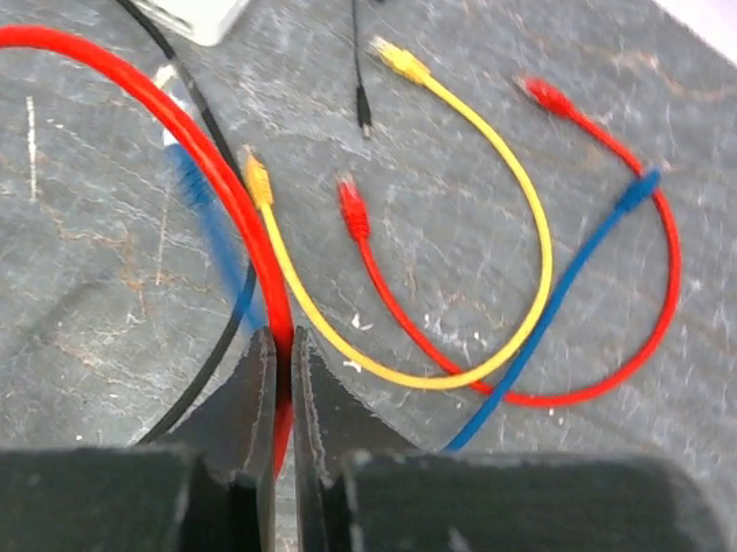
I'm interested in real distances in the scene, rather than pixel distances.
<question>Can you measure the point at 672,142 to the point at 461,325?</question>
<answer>203 mm</answer>
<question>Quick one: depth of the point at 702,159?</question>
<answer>428 mm</answer>
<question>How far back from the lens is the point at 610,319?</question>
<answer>382 mm</answer>
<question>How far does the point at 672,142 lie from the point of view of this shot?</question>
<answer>426 mm</answer>
